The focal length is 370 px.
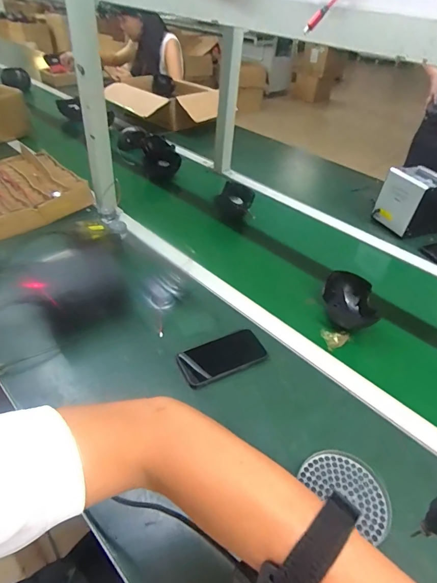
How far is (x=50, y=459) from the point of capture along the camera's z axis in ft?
0.80

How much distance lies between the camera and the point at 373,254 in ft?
3.46

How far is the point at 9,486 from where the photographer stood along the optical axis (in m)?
0.23

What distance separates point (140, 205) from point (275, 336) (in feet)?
2.58

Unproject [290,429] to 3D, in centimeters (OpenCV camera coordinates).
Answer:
(10.8, 20.8, 54.9)

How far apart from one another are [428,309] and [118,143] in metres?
1.22

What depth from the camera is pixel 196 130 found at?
148.3 centimetres

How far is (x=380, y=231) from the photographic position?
1033 mm

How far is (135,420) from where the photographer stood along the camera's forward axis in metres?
0.28

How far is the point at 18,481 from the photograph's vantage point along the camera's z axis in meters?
0.23

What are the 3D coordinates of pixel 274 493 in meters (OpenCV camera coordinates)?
(0.037, 0.134, 0.242)

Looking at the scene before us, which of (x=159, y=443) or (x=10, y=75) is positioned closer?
(x=159, y=443)

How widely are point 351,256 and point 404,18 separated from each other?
2.524ft

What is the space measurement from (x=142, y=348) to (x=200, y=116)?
114.1 cm

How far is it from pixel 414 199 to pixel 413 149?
3.801ft

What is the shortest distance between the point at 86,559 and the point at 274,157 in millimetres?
1448

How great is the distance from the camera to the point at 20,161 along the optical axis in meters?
1.06

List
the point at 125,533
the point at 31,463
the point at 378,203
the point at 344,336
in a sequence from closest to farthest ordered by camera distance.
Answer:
the point at 31,463, the point at 125,533, the point at 344,336, the point at 378,203

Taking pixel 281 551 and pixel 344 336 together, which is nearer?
pixel 281 551

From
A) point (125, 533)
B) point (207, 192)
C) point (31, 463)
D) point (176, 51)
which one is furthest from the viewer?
point (176, 51)

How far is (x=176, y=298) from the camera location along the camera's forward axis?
28.01 inches

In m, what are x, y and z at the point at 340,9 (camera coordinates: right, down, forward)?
(0.140, -0.323, 0.419)

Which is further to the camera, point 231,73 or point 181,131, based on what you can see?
point 181,131
